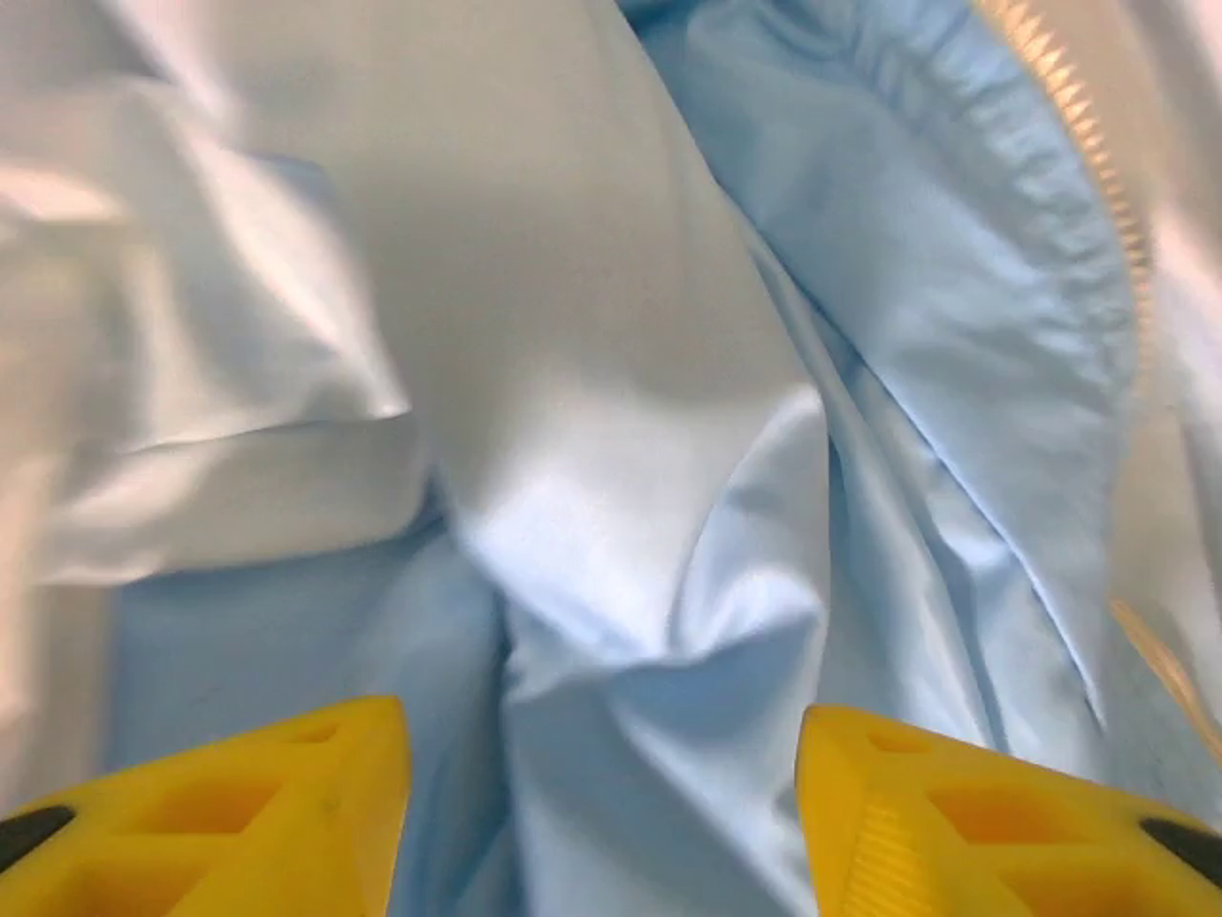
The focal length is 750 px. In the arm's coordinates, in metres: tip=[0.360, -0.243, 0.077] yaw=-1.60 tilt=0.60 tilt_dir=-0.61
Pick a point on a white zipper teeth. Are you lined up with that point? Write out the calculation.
White zipper teeth: pixel (1079, 125)
Spot straight below the gripper: (518, 664)
Offset right in the image ≈ 0.090 m
Offset up in the image ≈ 0.096 m
Image right, in the arm's axes = (cos(yaw), sin(yaw)) = (cos(-1.60), sin(-1.60)) = (-0.029, -1.000)
Image up, in the arm's axes = (-sin(yaw), cos(yaw)) = (1.000, -0.029)
Move = offset right × image right + offset up × image up = 0.090 × (-0.029, -1.000) + 0.096 × (1.000, -0.029) = (0.093, -0.093) m
New position = tip + move = (0.360, -0.243) + (0.093, -0.093) = (0.453, -0.336) m
Distance to move = √(0.093² + (-0.093)²) = 0.132 m
Lined up (within 0.02 m)? 0.132 ≥ 0.02, so no
